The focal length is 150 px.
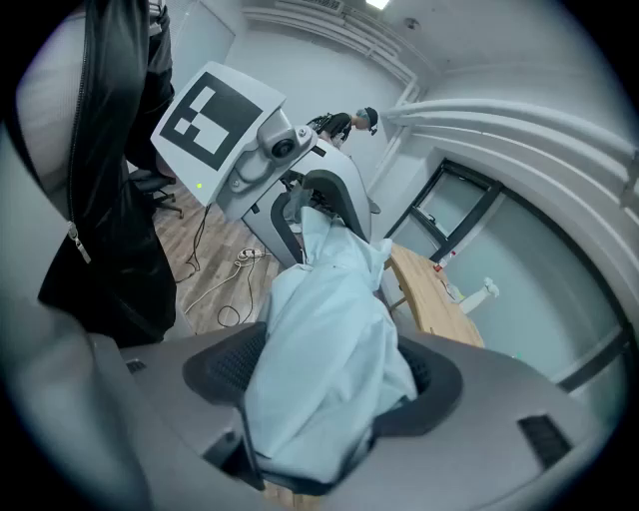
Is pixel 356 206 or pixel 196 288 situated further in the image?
pixel 196 288

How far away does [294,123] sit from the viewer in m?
1.769

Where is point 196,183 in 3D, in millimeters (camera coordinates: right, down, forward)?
(-95, -52, 89)

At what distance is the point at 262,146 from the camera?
0.096m

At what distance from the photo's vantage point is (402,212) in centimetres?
195.1

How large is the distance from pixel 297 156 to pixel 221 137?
6.4cm

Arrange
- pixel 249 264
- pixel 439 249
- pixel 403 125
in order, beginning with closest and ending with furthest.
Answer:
1. pixel 249 264
2. pixel 439 249
3. pixel 403 125

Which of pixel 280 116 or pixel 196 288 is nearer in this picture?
pixel 280 116

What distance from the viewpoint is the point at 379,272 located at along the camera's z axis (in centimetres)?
12.4

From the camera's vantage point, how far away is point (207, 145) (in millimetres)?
80

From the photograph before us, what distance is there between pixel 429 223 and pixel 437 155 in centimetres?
89.9

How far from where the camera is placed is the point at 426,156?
56.30 inches

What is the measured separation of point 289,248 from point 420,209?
2224mm

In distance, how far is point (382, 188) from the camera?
217.3cm

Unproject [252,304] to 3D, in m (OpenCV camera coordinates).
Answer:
(-0.467, 0.369, 0.939)

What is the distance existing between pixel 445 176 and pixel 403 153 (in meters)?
0.735

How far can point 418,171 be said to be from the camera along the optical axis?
1.554m
